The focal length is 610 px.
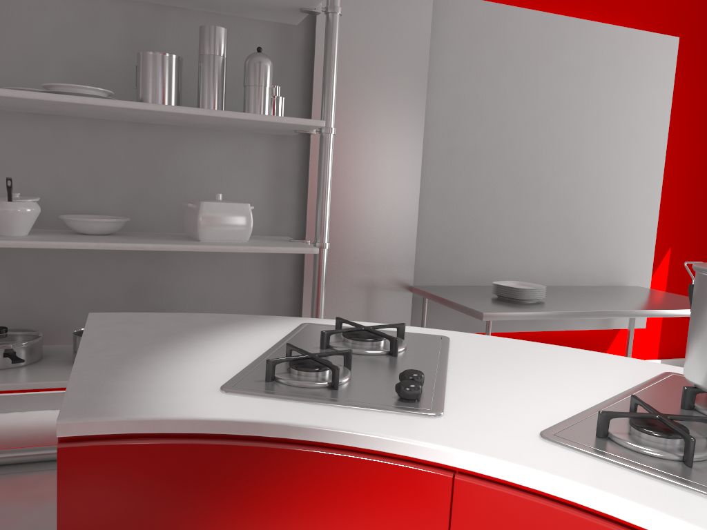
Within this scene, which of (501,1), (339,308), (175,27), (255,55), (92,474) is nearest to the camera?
(92,474)

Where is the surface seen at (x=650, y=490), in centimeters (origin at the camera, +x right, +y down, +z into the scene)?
(29, 22, 61)

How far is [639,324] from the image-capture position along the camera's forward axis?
390cm

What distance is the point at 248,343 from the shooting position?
109 cm

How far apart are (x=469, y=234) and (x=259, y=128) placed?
1344 mm

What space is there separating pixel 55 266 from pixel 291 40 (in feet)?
4.91

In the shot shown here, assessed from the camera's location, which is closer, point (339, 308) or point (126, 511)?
point (126, 511)

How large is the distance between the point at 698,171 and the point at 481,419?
426 cm

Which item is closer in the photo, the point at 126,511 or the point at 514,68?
the point at 126,511

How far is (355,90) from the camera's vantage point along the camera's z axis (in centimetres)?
299

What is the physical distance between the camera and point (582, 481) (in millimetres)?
620

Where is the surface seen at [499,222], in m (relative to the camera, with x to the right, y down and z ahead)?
(0.82, -0.24, 3.45)

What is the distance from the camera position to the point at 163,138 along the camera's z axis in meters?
2.78

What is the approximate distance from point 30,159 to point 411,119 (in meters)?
1.77

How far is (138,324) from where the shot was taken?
1178 mm

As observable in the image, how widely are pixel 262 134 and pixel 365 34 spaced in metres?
0.70

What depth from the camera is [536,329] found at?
143 inches

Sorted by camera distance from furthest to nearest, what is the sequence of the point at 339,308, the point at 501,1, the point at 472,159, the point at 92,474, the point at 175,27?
1. the point at 501,1
2. the point at 472,159
3. the point at 339,308
4. the point at 175,27
5. the point at 92,474

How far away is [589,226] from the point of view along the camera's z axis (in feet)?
12.0

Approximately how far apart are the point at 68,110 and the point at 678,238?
3.93 metres

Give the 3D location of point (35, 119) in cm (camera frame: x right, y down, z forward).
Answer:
(-135, -62, 260)

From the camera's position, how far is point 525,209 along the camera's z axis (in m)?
3.49

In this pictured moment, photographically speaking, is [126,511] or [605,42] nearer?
[126,511]
